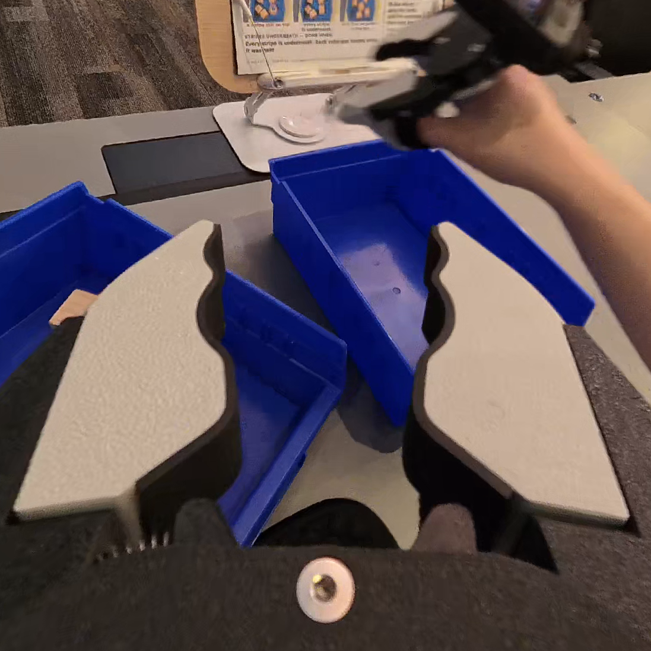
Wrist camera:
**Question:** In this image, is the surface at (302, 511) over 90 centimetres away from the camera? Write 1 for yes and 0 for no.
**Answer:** 0

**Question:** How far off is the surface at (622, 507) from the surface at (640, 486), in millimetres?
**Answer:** I'd say 5 millimetres.

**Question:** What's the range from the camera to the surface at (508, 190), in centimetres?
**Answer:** The surface at (508, 190) sits about 69.5 centimetres away.

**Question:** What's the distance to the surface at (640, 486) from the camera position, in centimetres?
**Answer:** The depth is 6.8 centimetres.

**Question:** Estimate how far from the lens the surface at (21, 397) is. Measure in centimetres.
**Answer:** It's roughly 7.7 centimetres from the lens.

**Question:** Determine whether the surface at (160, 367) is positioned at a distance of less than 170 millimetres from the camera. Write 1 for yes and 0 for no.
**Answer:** 1

